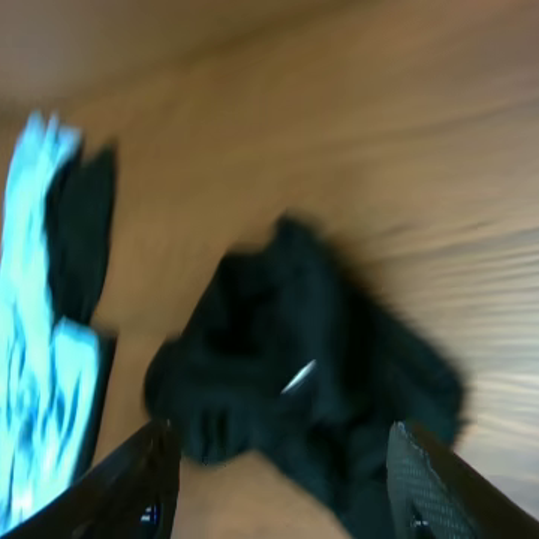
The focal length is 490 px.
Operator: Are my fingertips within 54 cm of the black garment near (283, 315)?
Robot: Yes
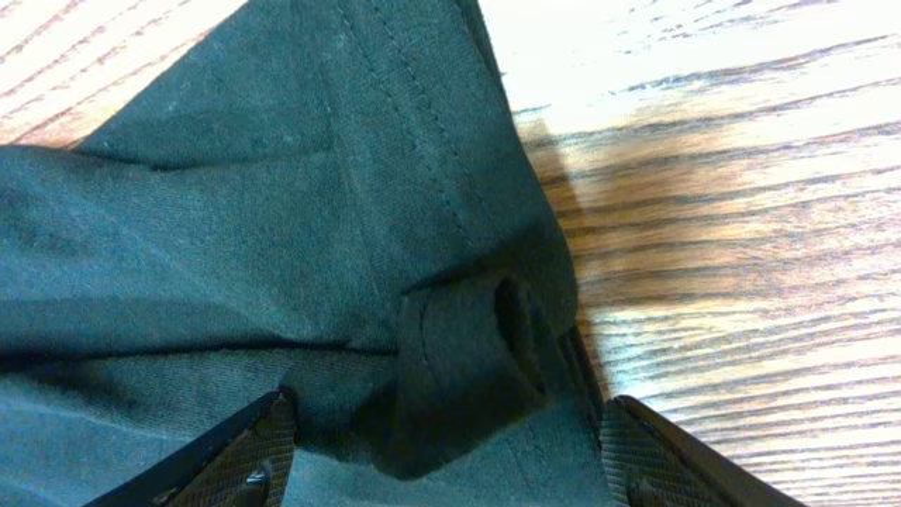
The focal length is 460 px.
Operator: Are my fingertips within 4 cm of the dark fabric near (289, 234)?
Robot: No
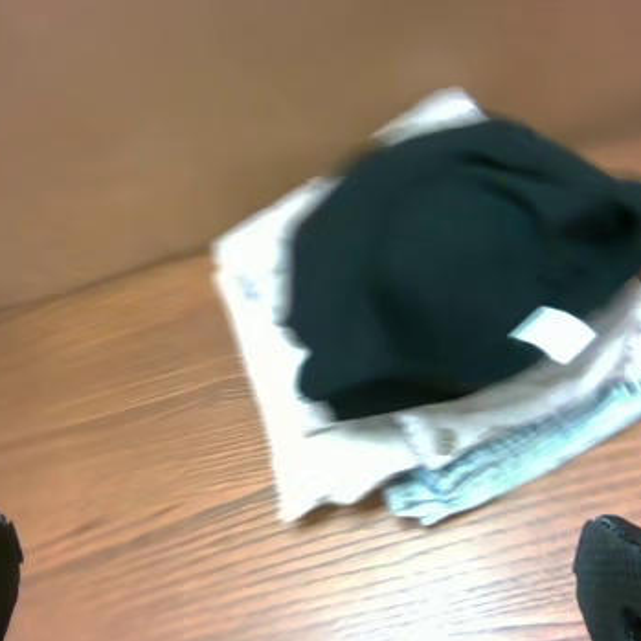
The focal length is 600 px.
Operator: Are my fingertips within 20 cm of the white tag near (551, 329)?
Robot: No
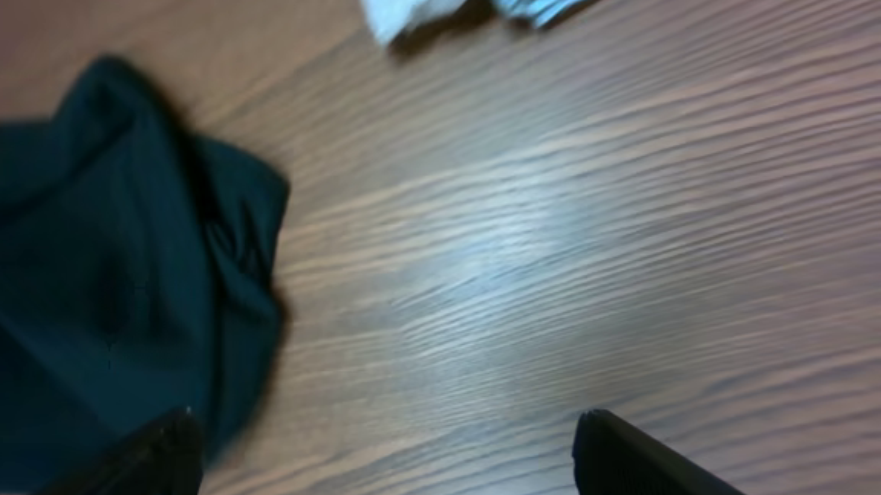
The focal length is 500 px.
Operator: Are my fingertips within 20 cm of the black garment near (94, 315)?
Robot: No
